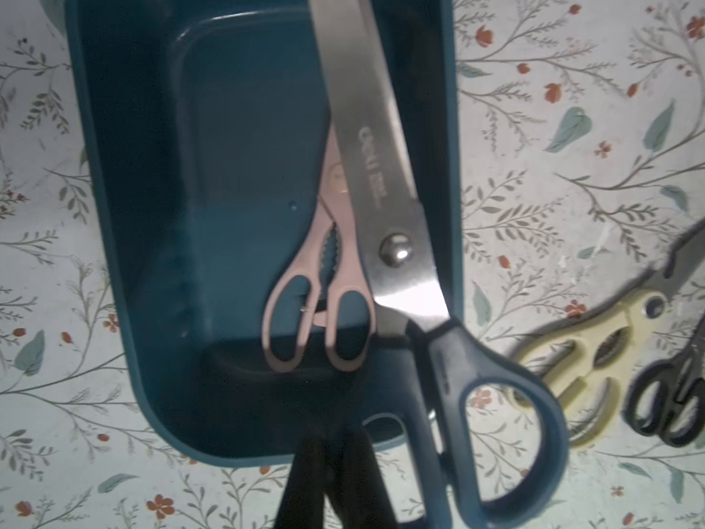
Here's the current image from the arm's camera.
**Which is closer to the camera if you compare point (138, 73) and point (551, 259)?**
Point (138, 73)

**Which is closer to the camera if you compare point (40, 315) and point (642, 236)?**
Point (40, 315)

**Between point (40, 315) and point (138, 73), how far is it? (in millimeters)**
Approx. 165 mm

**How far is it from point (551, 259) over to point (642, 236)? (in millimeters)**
Approx. 64 mm

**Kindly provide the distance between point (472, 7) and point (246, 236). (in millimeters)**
Approx. 194 mm

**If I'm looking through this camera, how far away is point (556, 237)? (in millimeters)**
Approx. 232 mm

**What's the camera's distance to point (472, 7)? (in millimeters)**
Approx. 205 mm

